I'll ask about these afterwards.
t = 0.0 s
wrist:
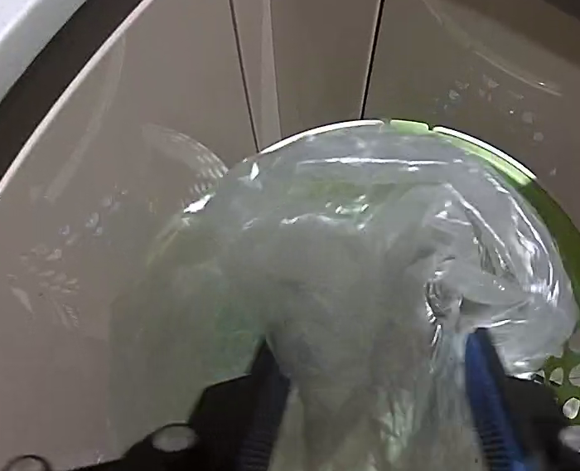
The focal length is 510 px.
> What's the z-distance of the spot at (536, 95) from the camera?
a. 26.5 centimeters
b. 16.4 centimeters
a
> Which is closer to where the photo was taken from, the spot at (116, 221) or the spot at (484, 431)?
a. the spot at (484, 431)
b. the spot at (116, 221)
a
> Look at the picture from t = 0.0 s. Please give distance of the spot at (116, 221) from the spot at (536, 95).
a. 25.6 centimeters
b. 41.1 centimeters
a
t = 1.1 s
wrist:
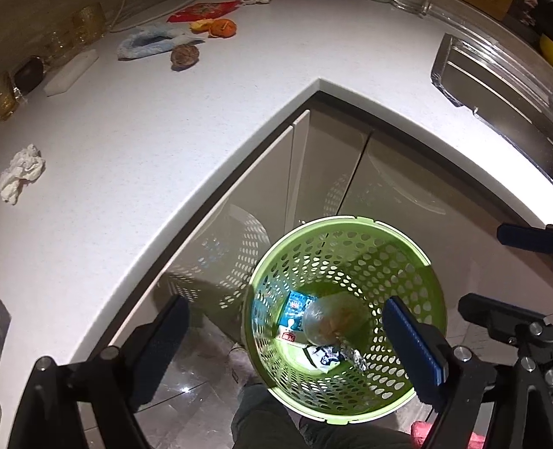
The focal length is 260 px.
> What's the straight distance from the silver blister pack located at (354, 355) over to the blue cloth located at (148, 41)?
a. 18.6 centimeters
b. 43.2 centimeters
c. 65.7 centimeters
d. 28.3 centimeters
c
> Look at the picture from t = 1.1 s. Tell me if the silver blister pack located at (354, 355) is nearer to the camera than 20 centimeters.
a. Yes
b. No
b
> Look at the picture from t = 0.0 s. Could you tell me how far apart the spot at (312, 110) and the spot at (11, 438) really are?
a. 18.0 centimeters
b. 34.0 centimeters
b
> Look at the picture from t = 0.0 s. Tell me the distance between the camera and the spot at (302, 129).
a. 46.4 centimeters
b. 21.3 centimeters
a
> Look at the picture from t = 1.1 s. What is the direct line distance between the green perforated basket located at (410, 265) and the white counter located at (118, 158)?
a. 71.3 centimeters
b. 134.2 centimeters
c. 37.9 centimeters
c
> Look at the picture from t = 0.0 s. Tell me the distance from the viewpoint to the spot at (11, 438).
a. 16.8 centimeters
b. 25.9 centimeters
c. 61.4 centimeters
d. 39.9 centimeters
b
